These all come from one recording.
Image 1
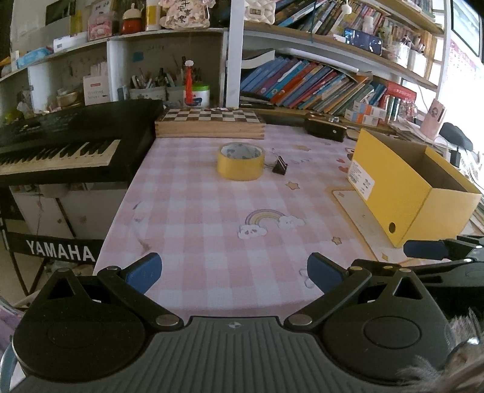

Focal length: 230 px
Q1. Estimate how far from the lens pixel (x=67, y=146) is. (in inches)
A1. 18.8 in

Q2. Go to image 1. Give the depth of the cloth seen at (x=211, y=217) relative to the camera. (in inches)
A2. 12.9 in

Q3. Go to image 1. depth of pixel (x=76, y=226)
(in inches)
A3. 38.2 in

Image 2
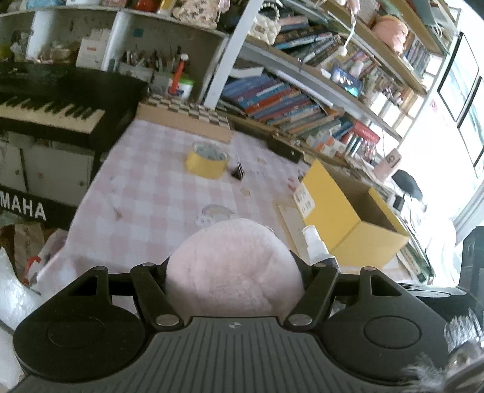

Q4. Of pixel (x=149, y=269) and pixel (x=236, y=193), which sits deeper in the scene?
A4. pixel (x=236, y=193)

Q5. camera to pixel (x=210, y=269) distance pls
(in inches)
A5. 3.6 in

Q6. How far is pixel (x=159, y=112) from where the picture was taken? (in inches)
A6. 22.2 in

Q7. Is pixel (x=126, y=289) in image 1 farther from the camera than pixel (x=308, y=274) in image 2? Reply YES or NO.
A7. NO

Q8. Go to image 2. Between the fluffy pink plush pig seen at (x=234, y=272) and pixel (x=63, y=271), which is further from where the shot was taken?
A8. pixel (x=63, y=271)

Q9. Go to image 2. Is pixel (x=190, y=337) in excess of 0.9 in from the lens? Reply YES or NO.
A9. YES

